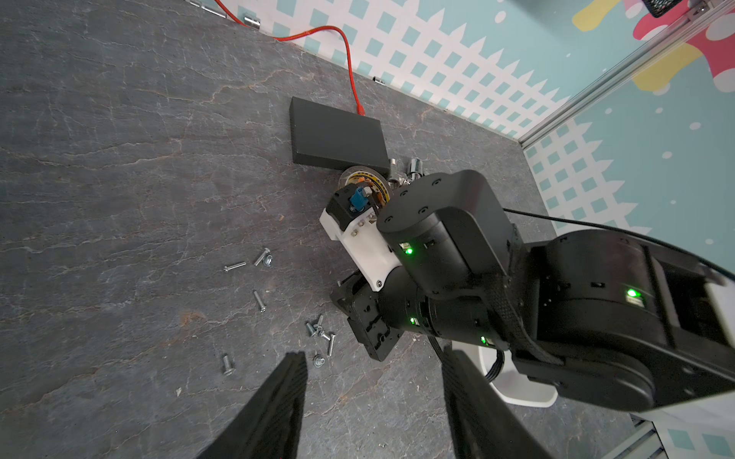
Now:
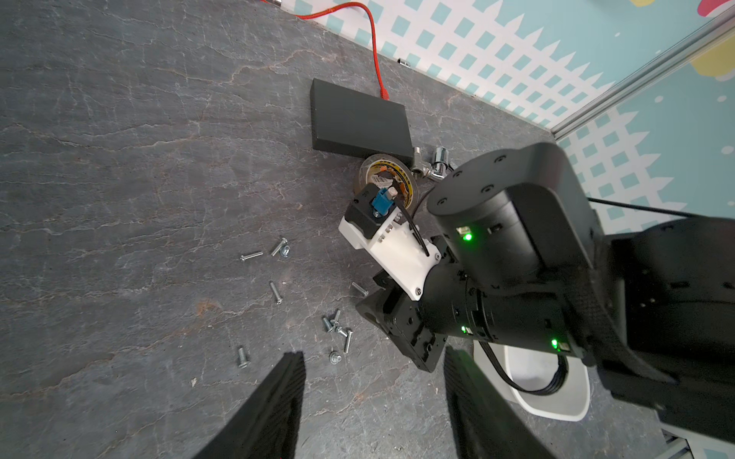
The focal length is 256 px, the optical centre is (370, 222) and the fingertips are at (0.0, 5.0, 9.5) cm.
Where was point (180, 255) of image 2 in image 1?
[163, 268]
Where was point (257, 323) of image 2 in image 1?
[241, 331]
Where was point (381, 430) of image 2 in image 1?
[365, 428]
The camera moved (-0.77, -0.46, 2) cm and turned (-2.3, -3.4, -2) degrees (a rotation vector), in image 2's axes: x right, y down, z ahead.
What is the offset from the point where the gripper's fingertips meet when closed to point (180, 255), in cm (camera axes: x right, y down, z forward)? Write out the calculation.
Match in image 1: (163, 268)
Lens distortion: small
Without the rotation = (163, 268) rotated by (2.3, 3.4, 2) degrees = (187, 249)
Disparity in x = 187 - 180 = 7 px, too small to triangulate
Depth: about 25.0 cm
Right of the camera: about -18.6 cm
Down from the camera: about 3.0 cm
Offset = (right, down, depth) - fingertips = (-18.6, 3.0, 25.0) - (0.0, 5.0, 9.5) = (-18.6, -2.0, 15.5) cm
If I closed now, would that point be between the fingertips? no
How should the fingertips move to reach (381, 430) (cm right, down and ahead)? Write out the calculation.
Match in image 1: (365, 428)
Lens distortion: small
Without the rotation = (365, 428) rotated by (2.3, 3.4, 2) degrees = (373, 412)
Disparity in y = 412 - 430 = -18 px
Pixels from centre = 412 - 222 = 190 px
Depth = (focal length * move down - pixels from centre * move ahead) / disparity = (256 * (-0.46) - 190 * 2) / (-18) = (-117.76 - 380) / (-18) = -497.76 / (-18) = 27.7 cm
Right of the camera: about 1.2 cm
Down from the camera: about 21.1 cm
Offset = (right, down, depth) - fingertips = (1.2, 21.1, 27.7) - (0.0, 5.0, 9.5) = (1.2, 16.1, 18.2) cm
If I closed now, would that point be between the fingertips? no
